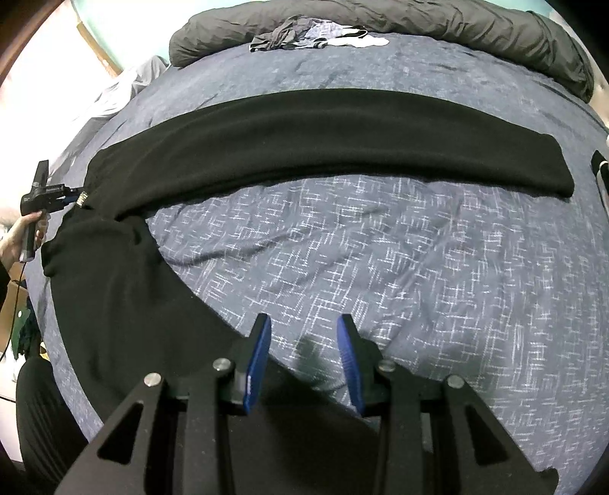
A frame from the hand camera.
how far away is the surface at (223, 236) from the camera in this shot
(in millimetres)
approximately 212 millimetres
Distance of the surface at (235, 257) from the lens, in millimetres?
approximately 200 millimetres
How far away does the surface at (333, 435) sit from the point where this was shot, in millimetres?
approximately 113 millimetres
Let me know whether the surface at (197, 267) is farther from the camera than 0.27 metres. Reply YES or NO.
NO
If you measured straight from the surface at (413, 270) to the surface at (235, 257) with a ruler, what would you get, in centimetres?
approximately 14.6 centimetres
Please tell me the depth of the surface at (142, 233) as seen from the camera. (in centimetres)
approximately 23.5 centimetres
